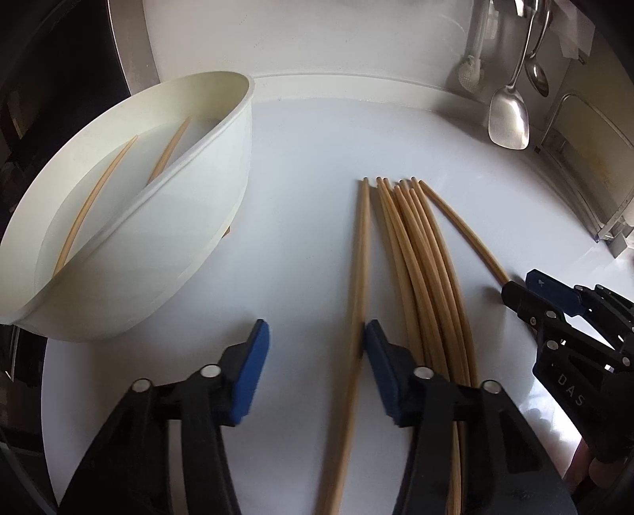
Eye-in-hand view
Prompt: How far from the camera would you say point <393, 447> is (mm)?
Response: It's 93 millimeters away.

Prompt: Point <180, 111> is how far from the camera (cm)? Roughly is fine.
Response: It's roughly 21 centimeters from the lens.

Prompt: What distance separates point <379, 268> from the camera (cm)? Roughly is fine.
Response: Close to 15 centimeters.

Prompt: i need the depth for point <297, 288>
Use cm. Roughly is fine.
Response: About 14 centimeters from the camera.

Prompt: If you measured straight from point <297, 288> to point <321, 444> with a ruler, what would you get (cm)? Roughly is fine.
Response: The distance is about 9 centimeters.

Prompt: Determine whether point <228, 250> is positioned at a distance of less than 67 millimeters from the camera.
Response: nope

